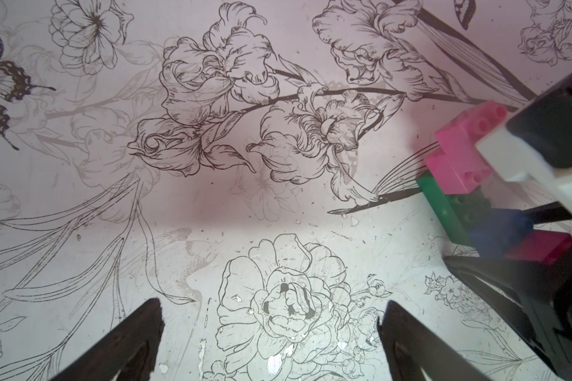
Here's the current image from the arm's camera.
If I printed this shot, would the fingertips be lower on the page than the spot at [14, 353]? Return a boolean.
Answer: False.
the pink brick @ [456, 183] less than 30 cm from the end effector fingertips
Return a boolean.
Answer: True
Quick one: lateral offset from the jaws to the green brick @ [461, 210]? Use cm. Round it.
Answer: Right: 14 cm.
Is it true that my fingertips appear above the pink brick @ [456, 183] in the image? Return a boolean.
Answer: False.
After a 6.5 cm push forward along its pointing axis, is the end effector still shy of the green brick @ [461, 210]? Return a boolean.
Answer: True
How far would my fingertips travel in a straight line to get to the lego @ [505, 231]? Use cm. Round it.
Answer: 18 cm.
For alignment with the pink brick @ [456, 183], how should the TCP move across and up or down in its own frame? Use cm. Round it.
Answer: Right: 13 cm, up: 2 cm.
